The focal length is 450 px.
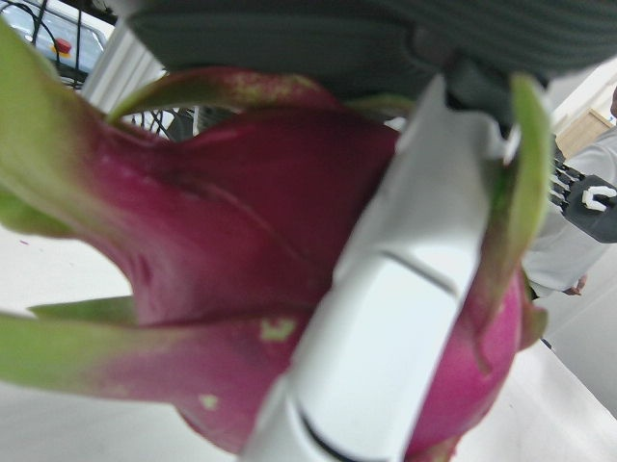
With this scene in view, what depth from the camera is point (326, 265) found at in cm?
8.6

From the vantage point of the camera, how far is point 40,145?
7.9 centimetres

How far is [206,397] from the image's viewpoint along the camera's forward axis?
0.093 meters

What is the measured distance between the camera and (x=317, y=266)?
86 millimetres

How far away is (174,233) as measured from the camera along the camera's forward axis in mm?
87

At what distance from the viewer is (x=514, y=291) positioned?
0.317 feet

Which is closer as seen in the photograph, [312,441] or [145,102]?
[312,441]

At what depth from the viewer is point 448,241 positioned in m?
0.070

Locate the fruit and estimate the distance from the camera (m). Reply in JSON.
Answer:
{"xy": [242, 242], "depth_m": 0.086}

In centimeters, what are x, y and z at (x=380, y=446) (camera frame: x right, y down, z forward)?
(1.0, 3.1, 6.3)

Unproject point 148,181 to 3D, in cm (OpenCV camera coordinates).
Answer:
(-3.2, -0.9, 8.7)

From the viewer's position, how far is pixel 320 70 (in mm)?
90

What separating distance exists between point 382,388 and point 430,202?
3.0 cm

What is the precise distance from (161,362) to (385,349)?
0.049 m

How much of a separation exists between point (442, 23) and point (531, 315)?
0.298 feet

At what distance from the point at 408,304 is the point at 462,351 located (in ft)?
0.098
